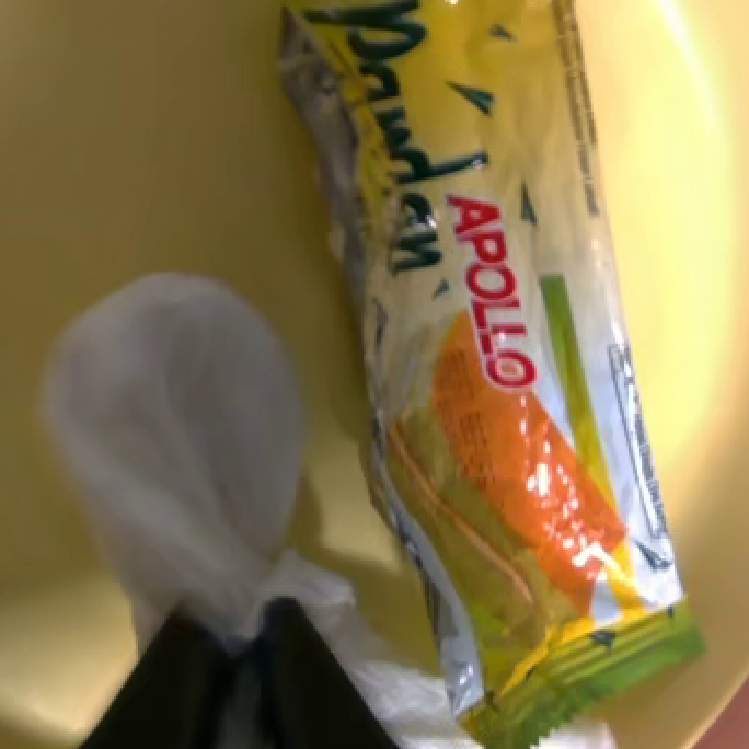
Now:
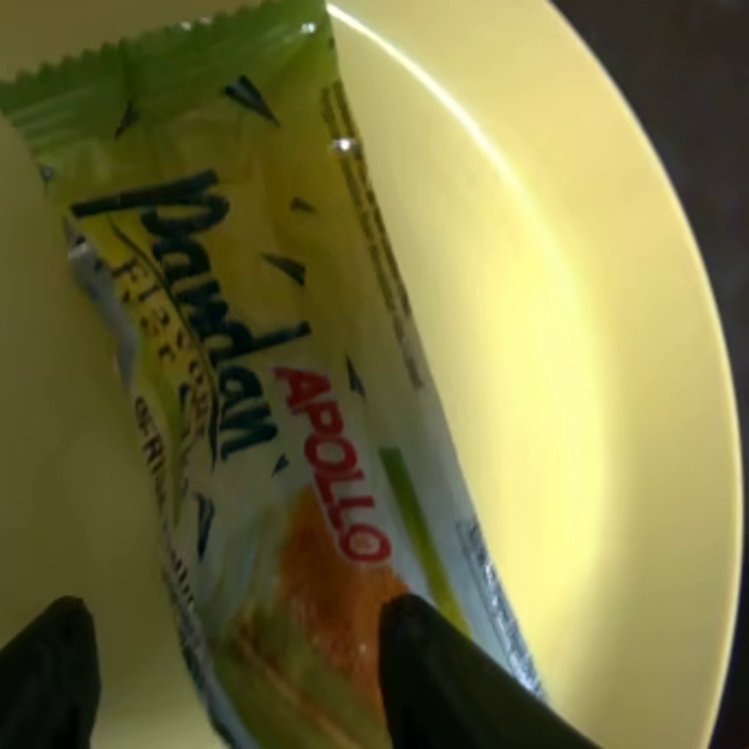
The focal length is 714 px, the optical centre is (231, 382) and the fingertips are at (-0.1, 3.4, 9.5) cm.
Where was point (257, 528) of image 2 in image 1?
[418, 342]
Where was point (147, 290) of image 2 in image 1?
[357, 98]
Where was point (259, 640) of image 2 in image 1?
[412, 442]
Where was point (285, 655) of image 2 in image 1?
[431, 461]
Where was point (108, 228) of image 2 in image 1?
[326, 39]
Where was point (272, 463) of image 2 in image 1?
[434, 286]
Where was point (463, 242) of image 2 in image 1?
[644, 80]
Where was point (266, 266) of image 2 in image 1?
[453, 95]
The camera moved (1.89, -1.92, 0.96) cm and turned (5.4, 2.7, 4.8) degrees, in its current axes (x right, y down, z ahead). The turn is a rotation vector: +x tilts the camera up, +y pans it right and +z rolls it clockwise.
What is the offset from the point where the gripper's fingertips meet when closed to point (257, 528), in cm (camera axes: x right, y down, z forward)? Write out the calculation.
Same point in image 1: (418, 342)
Lens distortion: small
Without the rotation = (418, 342) rotated by (-5.4, -2.7, -4.8) degrees = (381, 395)
Shift in y = 395 - 528 = -133 px
Pixels from centre = 395 - 382 = 13 px
Depth = (focal length * move down - pixels from centre * move ahead) / shift = (714 * (-1.92) - 13 * 0.96) / (-133) = (-1370.88 - 12.48) / (-133) = -1383.36 / (-133) = 10.4 cm
Right of the camera = (x - centre x) * depth / focal length = (257 - 231) * 10.4 / 714 = 0.4 cm
Down from the camera = (y - centre y) * depth / focal length = (528 - 382) * 10.4 / 714 = 2.1 cm
Offset = (right, down, depth) - fingertips = (0.4, 2.1, 10.4) - (-0.1, 3.4, 9.5) = (0.5, -1.3, 0.9) cm
Between the fingers? maybe
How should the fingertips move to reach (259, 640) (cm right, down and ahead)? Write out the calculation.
Same point in image 1: (412, 442)
Lens distortion: small
Without the rotation = (412, 442) rotated by (-5.4, -2.7, -4.8) degrees = (386, 495)
Shift in y = 495 - 640 = -145 px
Pixels from centre = 495 - 382 = 113 px
Depth = (focal length * move down - pixels from centre * move ahead) / shift = (714 * (-1.92) - 113 * 0.96) / (-145) = (-1370.88 - 108.48) / (-145) = -1479.36 / (-145) = 10.2 cm
Right of the camera = (x - centre x) * depth / focal length = (259 - 231) * 10.2 / 714 = 0.4 cm
Down from the camera = (y - centre y) * depth / focal length = (640 - 382) * 10.2 / 714 = 3.7 cm
Offset = (right, down, depth) - fingertips = (0.4, 3.7, 10.2) - (-0.1, 3.4, 9.5) = (0.5, 0.3, 0.7) cm
Between the fingers? yes
